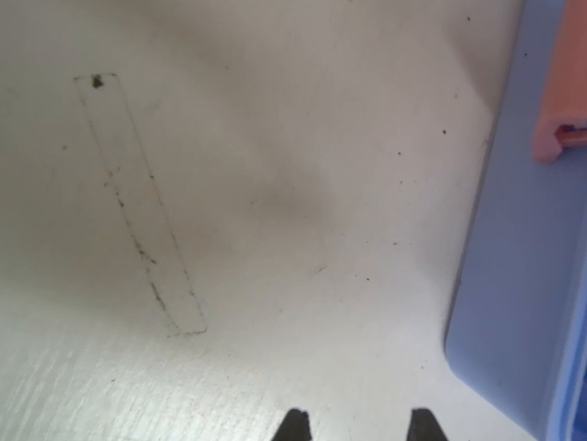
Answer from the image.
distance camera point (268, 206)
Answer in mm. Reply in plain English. Around 145 mm.
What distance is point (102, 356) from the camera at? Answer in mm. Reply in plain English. It's about 134 mm away.
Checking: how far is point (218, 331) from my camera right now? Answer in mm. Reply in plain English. Looks like 143 mm.
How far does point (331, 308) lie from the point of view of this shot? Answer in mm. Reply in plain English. The depth is 153 mm.
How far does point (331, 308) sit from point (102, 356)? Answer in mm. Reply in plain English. The distance is about 84 mm.
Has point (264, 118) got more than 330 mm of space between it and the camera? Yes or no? no
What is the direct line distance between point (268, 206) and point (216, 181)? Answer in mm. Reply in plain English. Around 21 mm.
